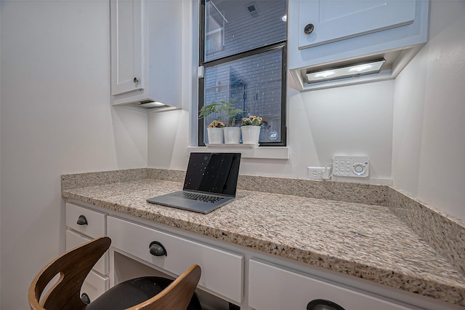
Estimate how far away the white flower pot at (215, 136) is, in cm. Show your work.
Edge pixels: (215, 127), (215, 144)
True span ≈ 12.5 cm
Span in the image = 144 - 127 = 17 px
Focal length ≈ 180 px
Distance from the camera = focal length × true span / span in the image = 180 × 12.5 / 17 = 132.4 cm
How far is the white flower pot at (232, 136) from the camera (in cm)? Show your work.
Edge pixels: (232, 126), (232, 144)
True span ≈ 13.0 cm
Span in the image = 144 - 126 = 18 px
Distance from the camera = focal length × true span / span in the image = 180 × 13.0 / 18 = 130.0 cm
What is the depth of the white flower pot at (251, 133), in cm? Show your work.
Edge pixels: (241, 132), (260, 132)
True span ≈ 13.1 cm
Span in the image = 260 - 241 = 19 px
Distance from the camera = focal length × true span / span in the image = 180 × 13.1 / 19 = 124.1 cm
